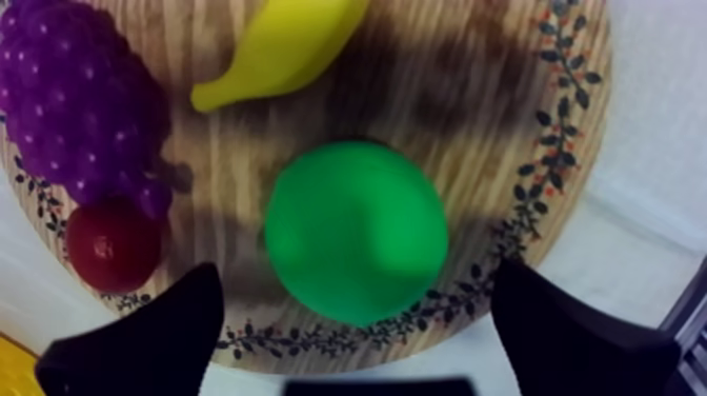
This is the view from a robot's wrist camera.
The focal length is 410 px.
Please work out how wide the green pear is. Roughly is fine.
0.07 m
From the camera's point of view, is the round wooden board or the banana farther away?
the round wooden board
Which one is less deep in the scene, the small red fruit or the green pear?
the green pear
